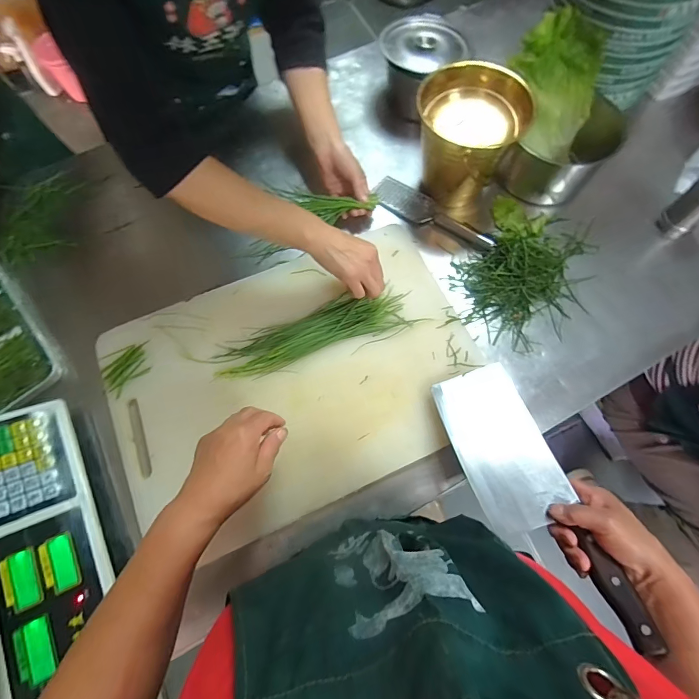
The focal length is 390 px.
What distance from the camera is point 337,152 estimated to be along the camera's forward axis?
593 millimetres

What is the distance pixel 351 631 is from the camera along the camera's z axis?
22.9 cm

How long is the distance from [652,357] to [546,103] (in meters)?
0.420

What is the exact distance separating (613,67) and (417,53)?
0.312 m

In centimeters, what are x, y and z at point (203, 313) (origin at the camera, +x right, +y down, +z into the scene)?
(-20.9, -5.2, 55.8)

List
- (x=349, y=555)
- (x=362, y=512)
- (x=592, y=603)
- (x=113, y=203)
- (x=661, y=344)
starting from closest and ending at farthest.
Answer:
(x=349, y=555) → (x=592, y=603) → (x=362, y=512) → (x=661, y=344) → (x=113, y=203)

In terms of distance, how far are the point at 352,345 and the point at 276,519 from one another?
233mm

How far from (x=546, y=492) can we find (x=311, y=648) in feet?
0.979

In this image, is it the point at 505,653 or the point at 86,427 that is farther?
the point at 86,427

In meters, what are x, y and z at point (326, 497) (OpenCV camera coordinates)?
(-0.027, 0.172, 0.451)

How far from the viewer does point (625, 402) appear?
94.8 cm

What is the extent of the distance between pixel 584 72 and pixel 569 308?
0.366 metres

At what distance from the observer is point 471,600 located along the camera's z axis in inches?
9.24

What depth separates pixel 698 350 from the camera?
768 mm

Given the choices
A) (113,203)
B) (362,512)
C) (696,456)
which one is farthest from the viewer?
(696,456)

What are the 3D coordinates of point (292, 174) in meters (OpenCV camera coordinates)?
(-0.097, -0.298, 0.660)

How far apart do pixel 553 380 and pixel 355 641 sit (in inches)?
16.53

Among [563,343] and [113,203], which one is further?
[113,203]

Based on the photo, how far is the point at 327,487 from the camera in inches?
17.86

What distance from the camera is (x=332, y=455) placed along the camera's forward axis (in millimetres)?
469

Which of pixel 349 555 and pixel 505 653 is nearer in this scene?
pixel 505 653

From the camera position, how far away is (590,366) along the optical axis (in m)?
0.526

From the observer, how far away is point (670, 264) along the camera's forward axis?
0.595 m
